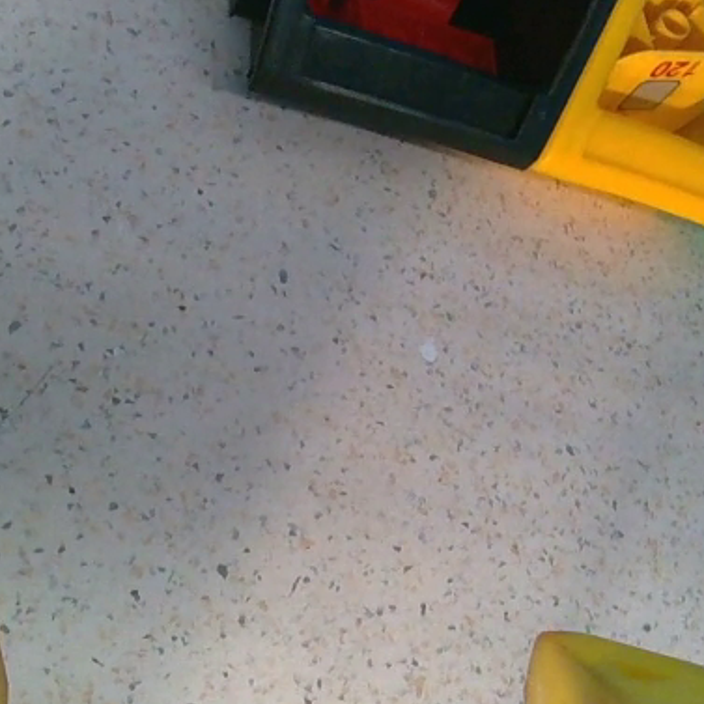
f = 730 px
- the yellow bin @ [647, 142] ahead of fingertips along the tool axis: 25 centimetres.
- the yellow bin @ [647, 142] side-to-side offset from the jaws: 15 centimetres to the right.
